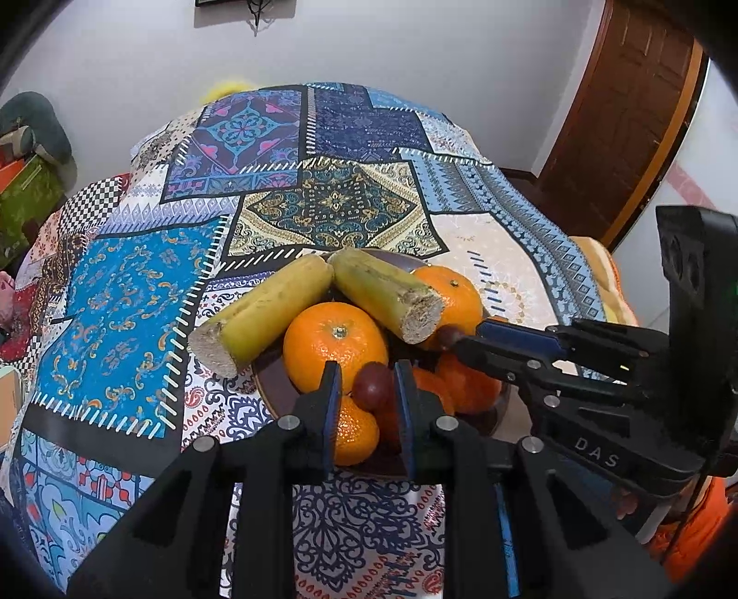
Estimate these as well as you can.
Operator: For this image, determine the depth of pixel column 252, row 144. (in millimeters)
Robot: 354 millimeters
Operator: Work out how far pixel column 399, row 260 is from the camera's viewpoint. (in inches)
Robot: 10.2 inches
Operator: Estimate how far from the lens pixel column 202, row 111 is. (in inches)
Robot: 15.1 inches
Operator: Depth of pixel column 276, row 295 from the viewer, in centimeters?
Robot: 16.2 centimeters
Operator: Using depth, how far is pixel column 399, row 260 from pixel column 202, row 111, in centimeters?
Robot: 48.8 centimeters
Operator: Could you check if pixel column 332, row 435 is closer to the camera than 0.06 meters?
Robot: no
